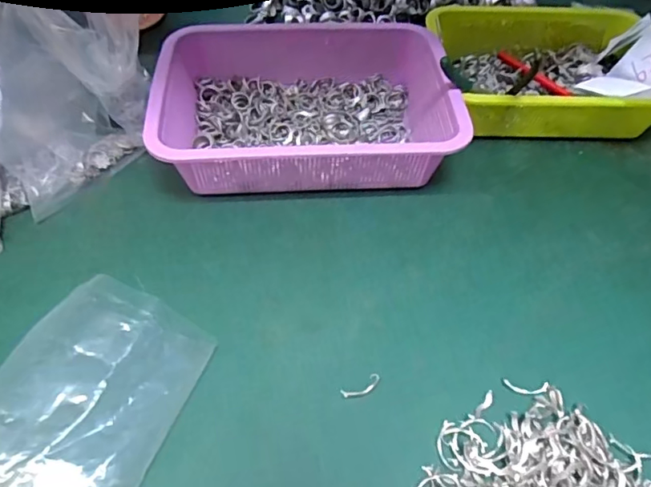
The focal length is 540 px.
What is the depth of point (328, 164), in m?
0.542
